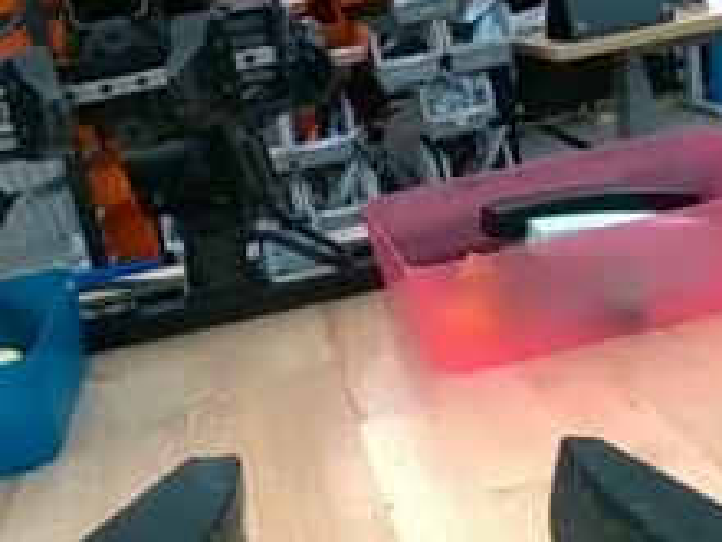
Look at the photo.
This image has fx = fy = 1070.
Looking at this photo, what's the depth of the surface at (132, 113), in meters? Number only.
0.58
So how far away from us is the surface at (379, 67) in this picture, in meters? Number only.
2.30
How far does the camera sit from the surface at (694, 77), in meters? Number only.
3.92
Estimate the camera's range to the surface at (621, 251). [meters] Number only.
0.60
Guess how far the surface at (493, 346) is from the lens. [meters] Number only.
0.61
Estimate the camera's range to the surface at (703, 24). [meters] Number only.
2.24
